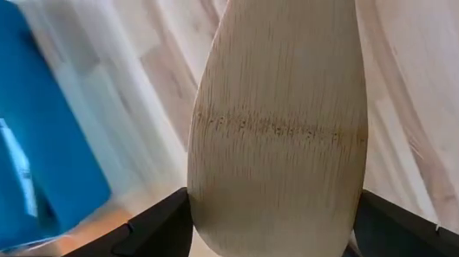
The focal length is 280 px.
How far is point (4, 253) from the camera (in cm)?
33.5
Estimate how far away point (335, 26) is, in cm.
8.4
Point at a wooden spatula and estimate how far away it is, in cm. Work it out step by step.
Location: (279, 130)
Endpoints: (191, 133), (366, 133)
Size in pixels = 366 - 191 = 175 px
Real size ≈ 5.7 cm
Distance = focal length * real size / size in pixels = 280 * 5.7 / 175 = 9.1 cm
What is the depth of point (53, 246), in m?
0.40
